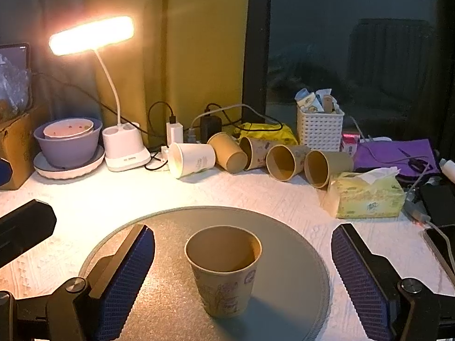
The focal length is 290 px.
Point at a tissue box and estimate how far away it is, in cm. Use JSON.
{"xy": [374, 193], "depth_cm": 43.2}
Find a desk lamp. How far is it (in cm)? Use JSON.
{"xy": [126, 151], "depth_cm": 62.3}
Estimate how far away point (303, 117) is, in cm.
63.6
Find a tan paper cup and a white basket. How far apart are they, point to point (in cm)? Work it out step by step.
Tan paper cup: at (222, 253), depth ≈ 29.7 cm
White basket: at (320, 130), depth ≈ 64.2 cm
Gap in the image plane ≈ 25.5 cm
Depth gap = 64.2 − 29.7 = 34.5 cm
Total distance = √(gap in the image plane² + depth gap²) = √(25.5² + 34.5²) = 42.9 cm
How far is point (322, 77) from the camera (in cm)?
82.6
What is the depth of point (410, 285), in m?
0.069
